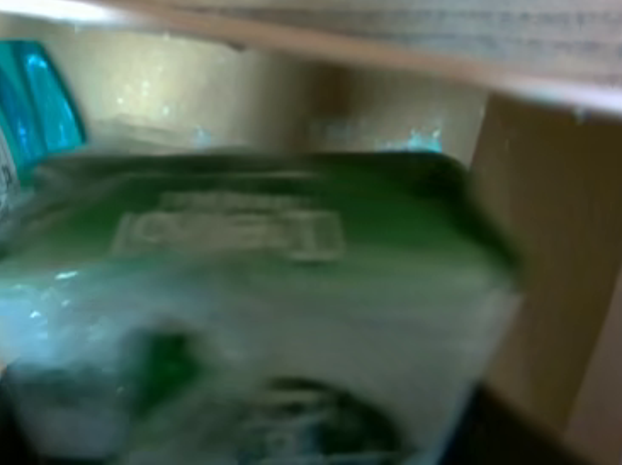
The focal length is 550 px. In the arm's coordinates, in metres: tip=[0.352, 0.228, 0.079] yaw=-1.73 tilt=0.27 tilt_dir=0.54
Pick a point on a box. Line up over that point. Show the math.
Box: at (614, 168)
Going straight down, the gripper lands at: (280, 207)
Error right in the picture ≈ 0.094 m
Error up in the picture ≈ 0.018 m
Picture right, in the arm's axes = (cos(yaw), sin(yaw)) = (cos(-1.73), sin(-1.73)) = (-0.159, -0.987)
Picture up, in the arm's axes = (-sin(yaw), cos(yaw)) = (0.987, -0.159)
Move = error right · picture right + error up · picture up = 0.094 · (-0.159, -0.987) + 0.018 · (0.987, -0.159) = (0.003, -0.096) m
Target = tip + move = (0.352, 0.228) + (0.003, -0.096) = (0.355, 0.132) m
Distance to move = √(0.003² + (-0.096)²) = 0.096 m
Lined up before moving (within 0.02 m)? 0.096 ≥ 0.02, so no
